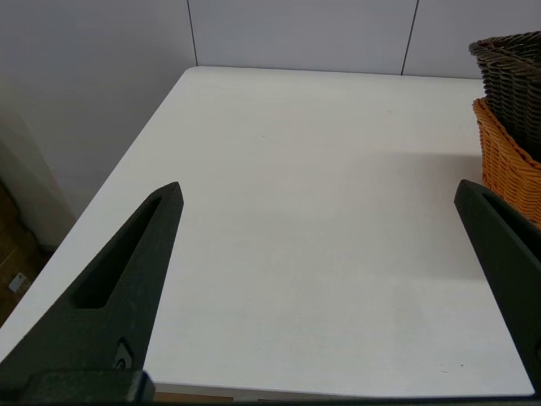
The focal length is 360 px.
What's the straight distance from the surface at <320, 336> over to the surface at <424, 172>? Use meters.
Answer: about 0.276m
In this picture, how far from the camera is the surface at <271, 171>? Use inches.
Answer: about 18.2in
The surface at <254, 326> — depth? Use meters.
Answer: about 0.303m
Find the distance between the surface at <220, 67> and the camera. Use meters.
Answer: about 0.704m
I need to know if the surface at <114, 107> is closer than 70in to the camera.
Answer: yes
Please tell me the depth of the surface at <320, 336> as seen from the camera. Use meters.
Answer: about 0.295m
